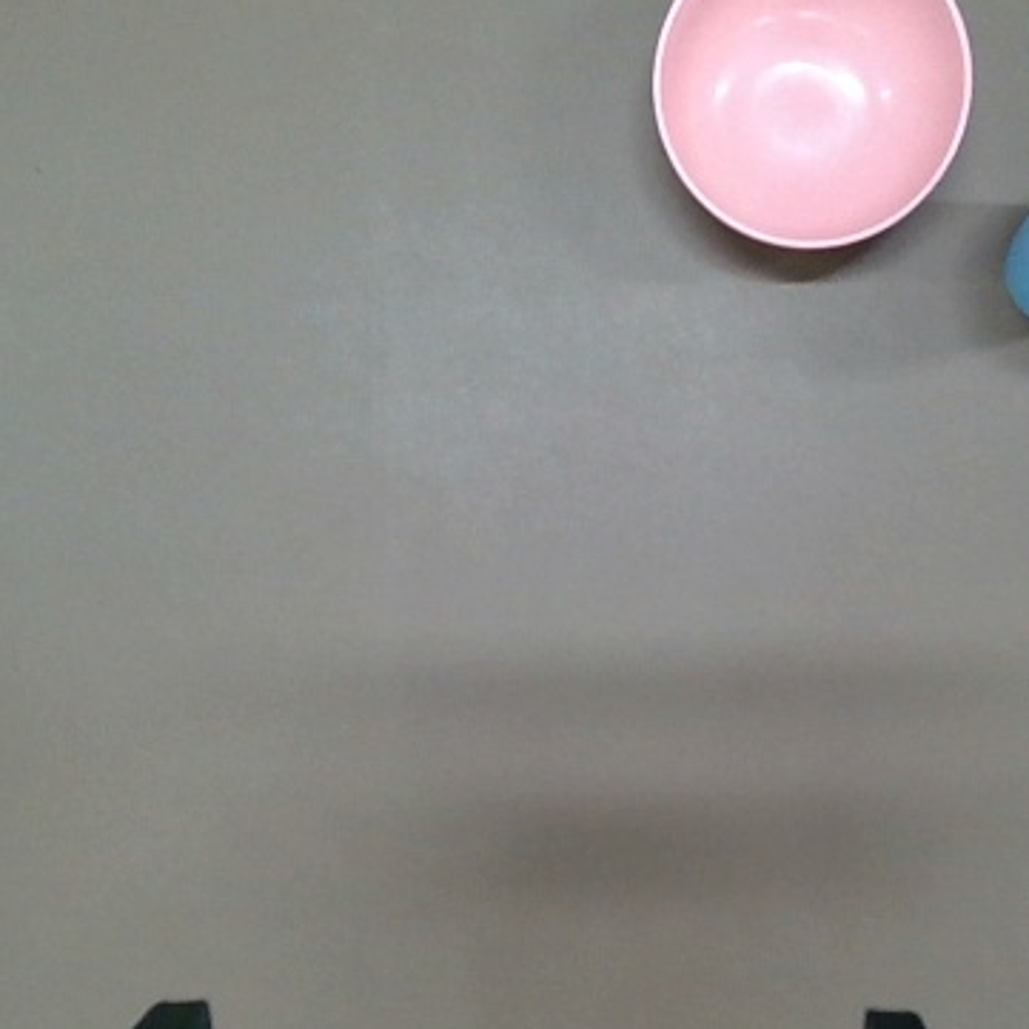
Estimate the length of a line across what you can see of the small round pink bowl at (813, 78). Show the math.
Real size ~ 13.4 cm
Edges: (654, 95), (970, 95)
Apparent size = 970 - 654 = 316 px
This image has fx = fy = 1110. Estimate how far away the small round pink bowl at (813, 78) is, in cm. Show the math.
Distance = focal length * real size / apparent size = 1110 * 13.4 / 316 = 47.1 cm
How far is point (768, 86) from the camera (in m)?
0.499
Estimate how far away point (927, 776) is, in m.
0.556
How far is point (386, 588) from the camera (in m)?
0.545
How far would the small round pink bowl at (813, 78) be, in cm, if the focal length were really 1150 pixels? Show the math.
Distance = focal length * real size / apparent size = 1150 * 13.4 / 316 = 48.8 cm
